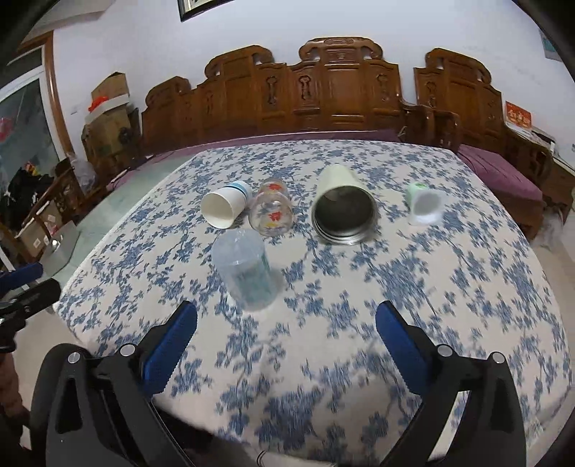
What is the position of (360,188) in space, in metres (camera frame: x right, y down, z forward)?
(0.092, -0.066, 0.257)

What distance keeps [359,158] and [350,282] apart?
42.1 centimetres

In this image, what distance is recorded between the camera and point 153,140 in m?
1.59

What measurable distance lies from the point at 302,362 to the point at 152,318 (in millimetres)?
208

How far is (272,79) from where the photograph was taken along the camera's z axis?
116.4cm

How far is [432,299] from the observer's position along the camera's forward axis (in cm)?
21.9

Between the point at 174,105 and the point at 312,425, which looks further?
the point at 174,105

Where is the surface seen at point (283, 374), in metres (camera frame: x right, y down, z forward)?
(-0.003, 0.129, 0.188)

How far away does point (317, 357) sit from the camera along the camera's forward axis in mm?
196

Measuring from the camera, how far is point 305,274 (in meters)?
0.28

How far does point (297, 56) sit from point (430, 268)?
1483mm

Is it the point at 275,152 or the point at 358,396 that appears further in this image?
the point at 275,152

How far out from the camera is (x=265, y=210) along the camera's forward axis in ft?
1.32

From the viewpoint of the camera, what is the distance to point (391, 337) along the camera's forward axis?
9.1 cm

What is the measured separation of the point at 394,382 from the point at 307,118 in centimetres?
141.3

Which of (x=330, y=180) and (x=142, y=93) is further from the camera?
(x=142, y=93)

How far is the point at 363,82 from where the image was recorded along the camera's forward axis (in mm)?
1028
